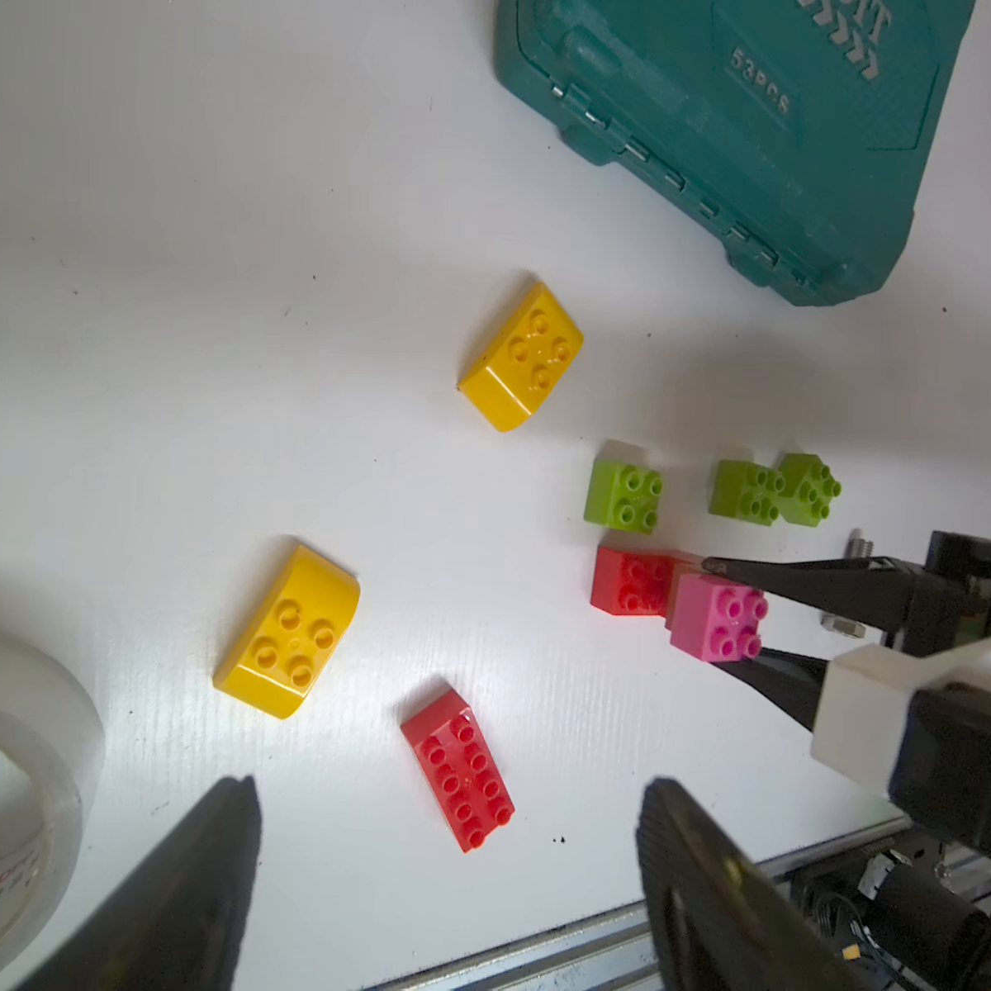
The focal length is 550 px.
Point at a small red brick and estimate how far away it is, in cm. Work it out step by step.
Location: (633, 580)
Opposite edges: (630, 614), (637, 553)
Size in the image = sqrt((637 - 630)^2 + (614 - 553)^2) = 61 px
Real size ≈ 3.0 cm
Depth = focal length * real size / size in the image = 550 * 3.0 / 61 = 27.0 cm
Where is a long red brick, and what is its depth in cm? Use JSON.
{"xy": [455, 788], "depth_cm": 25.4}
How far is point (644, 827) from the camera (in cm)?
9.3
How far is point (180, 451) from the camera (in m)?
0.213
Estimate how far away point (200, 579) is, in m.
0.220
